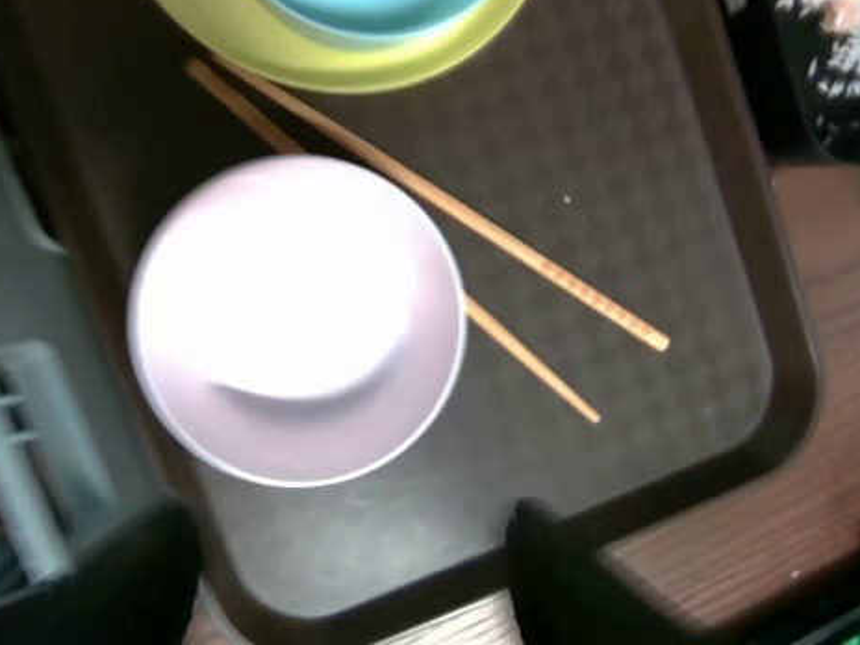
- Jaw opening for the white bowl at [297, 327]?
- about 4.7 in
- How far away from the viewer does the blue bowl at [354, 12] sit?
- about 10.1 in
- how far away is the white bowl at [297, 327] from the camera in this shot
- about 10.3 in
